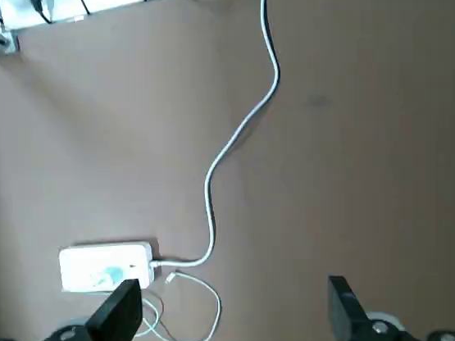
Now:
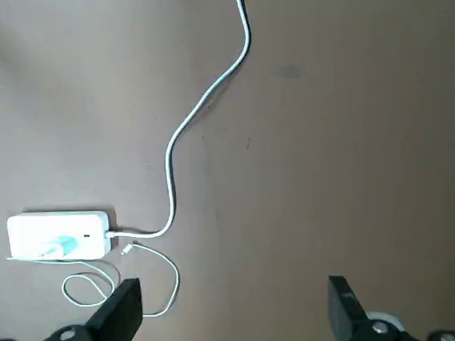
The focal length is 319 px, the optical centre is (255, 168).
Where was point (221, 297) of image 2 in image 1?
[263, 324]
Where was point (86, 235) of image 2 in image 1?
[132, 265]
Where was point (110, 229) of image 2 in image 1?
[153, 258]
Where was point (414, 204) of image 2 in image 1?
[450, 221]
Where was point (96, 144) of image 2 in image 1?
[140, 178]
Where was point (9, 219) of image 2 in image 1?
[61, 252]
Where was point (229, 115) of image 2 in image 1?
[262, 144]
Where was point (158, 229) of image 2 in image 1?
[199, 257]
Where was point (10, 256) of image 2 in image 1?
[62, 289]
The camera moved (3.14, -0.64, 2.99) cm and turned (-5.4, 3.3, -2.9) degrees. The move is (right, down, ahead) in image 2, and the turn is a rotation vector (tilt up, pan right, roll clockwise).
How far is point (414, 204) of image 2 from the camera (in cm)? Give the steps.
Same point in image 1: (450, 221)
Lens distortion: small
With the camera's turn undone = (450, 221) rotated by (5.4, -3.3, 2.9) degrees = (421, 198)
Disparity in x = 421 - 414 = 7 px, too small to triangulate
Depth ≈ 59.9 cm
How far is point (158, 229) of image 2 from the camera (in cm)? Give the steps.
Same point in image 1: (199, 257)
Lens distortion: small
With the camera's turn undone = (199, 257) rotated by (5.4, -3.3, 2.9) degrees = (178, 223)
Disparity in x = 178 - 158 = 20 px
Pixels from centre = 178 - 255 = -77 px
Depth = (focal length * move right - pixels from centre * move ahead) / disparity = (319 * 3.14 - (-77) * 2.99) / 20 = (1001.66 - (-230.23)) / 20 = 1231.89 / 20 = 61.6 cm
